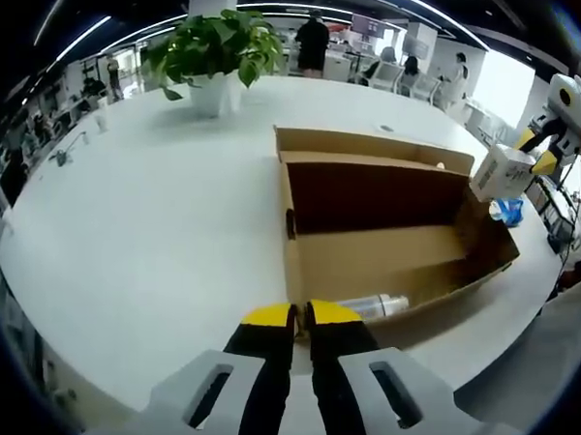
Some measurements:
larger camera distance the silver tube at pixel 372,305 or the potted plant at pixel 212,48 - The potted plant.
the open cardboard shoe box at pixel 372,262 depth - 22.2 cm.
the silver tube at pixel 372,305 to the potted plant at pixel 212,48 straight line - 50.8 cm.
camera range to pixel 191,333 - 16.3 cm.
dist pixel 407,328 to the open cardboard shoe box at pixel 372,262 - 9.0 cm.
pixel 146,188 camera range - 28.9 cm.
